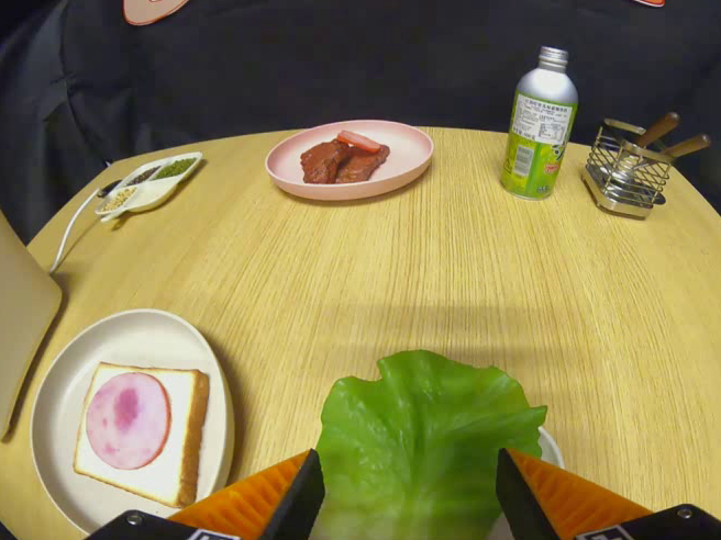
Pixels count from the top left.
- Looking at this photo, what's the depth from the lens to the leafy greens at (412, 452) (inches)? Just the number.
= 5.4
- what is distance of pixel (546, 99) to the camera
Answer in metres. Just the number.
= 0.258
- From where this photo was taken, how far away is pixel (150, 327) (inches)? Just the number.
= 10.1
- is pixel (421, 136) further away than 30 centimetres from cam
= Yes
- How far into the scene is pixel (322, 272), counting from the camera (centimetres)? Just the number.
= 30.5
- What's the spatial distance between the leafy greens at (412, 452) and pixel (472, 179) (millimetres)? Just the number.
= 346
